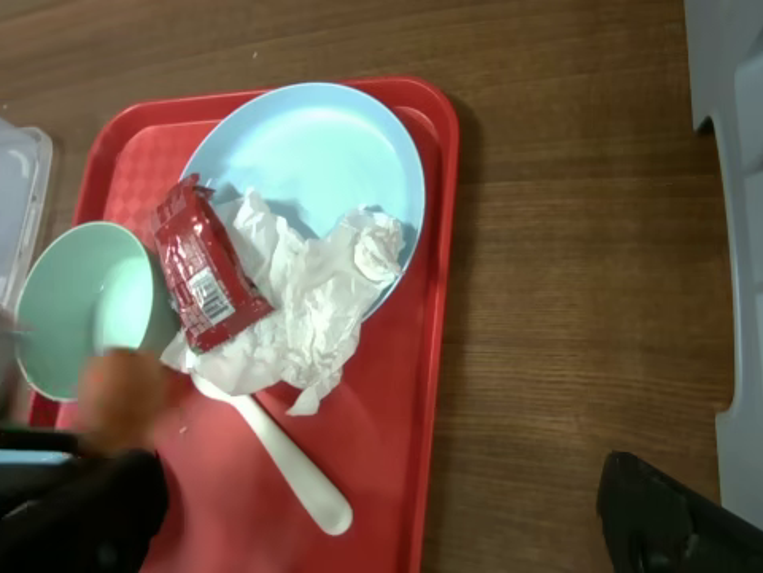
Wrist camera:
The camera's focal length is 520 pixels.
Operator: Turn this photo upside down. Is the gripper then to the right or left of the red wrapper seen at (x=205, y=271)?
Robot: Left
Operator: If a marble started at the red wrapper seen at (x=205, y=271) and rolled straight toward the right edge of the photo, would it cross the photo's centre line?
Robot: Yes
